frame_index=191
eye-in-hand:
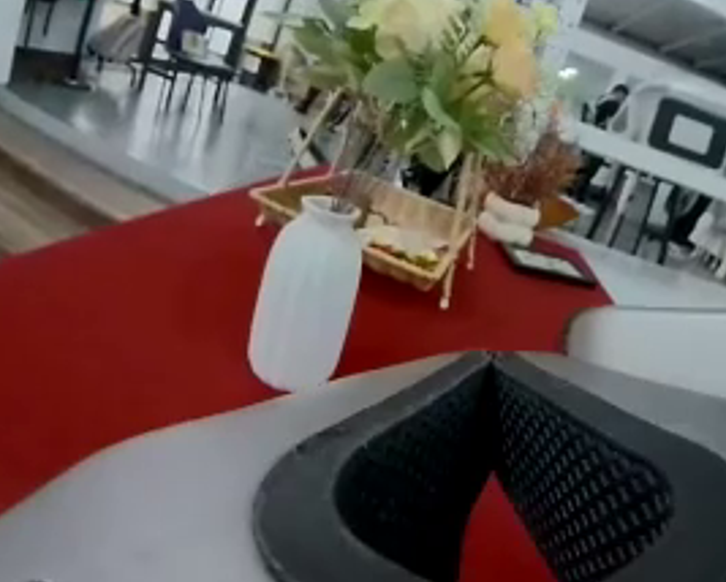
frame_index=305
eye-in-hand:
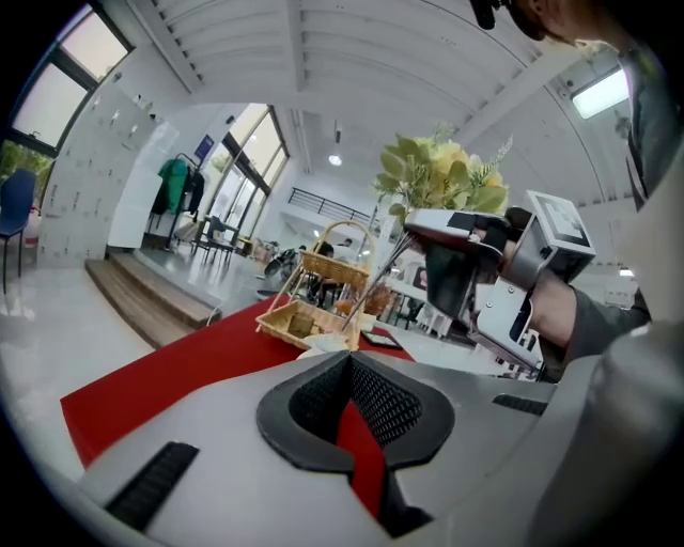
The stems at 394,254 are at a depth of 18 centimeters.
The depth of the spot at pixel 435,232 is 15 centimeters.
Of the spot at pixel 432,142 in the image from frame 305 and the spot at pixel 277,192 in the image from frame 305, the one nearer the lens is the spot at pixel 432,142 in the image from frame 305.
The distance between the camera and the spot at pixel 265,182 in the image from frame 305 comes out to 473 centimeters.
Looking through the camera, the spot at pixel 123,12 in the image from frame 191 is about 263 centimeters away.
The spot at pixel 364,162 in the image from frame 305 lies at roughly 505 centimeters from the camera.
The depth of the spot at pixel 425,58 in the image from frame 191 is 18 centimeters.
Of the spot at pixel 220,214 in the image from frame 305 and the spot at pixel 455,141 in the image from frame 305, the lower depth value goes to the spot at pixel 455,141 in the image from frame 305.
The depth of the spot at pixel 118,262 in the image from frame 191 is 35 centimeters.
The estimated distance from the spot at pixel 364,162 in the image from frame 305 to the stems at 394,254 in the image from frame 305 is 624 centimeters.
